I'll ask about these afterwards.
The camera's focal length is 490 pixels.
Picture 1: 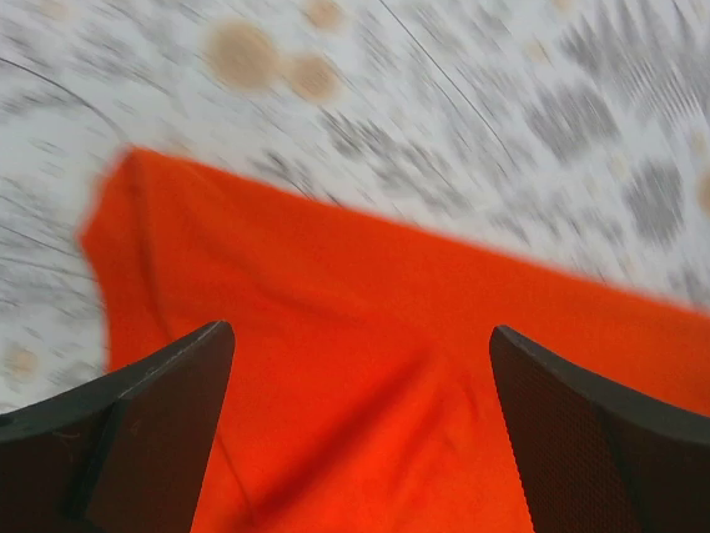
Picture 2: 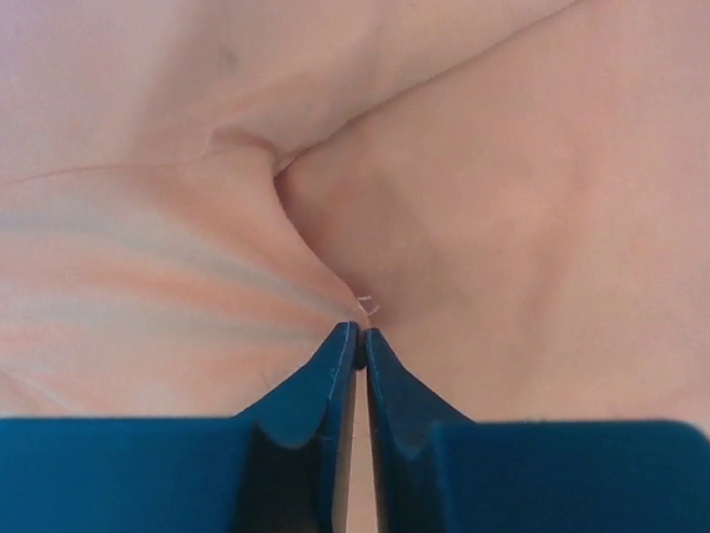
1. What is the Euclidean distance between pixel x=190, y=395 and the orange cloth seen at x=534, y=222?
159 millimeters
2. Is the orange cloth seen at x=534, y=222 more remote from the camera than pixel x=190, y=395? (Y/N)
N
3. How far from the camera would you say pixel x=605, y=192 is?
159 millimeters
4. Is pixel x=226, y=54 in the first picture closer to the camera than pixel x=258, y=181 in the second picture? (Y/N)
N
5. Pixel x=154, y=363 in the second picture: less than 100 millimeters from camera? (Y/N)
N
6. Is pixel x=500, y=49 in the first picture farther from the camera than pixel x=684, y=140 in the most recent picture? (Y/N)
Y
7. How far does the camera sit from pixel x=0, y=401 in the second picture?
237 millimeters
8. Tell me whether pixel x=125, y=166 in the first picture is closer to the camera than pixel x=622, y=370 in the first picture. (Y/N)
Y
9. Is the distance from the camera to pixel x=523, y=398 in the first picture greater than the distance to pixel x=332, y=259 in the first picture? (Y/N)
N
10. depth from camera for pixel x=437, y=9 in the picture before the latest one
306 millimeters
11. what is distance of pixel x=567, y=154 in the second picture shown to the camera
157 millimeters
